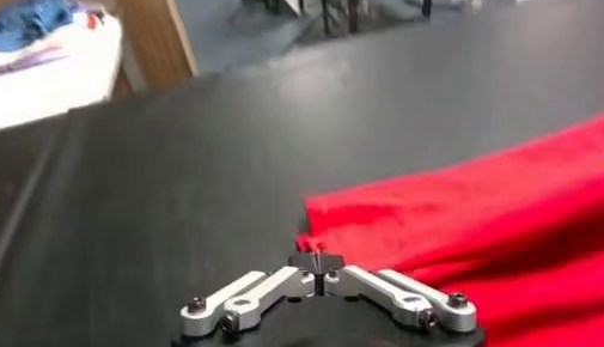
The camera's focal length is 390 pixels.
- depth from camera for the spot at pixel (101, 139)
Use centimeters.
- About 47.3 cm.
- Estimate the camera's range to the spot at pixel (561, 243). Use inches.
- The camera is 10.5 in from the spot at pixel (561, 243).
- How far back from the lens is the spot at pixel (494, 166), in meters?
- Looks like 0.329 m.
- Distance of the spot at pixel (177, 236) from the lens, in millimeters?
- Roughly 335 mm.
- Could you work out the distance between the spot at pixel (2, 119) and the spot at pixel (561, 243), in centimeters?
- It comes to 70.6 cm.
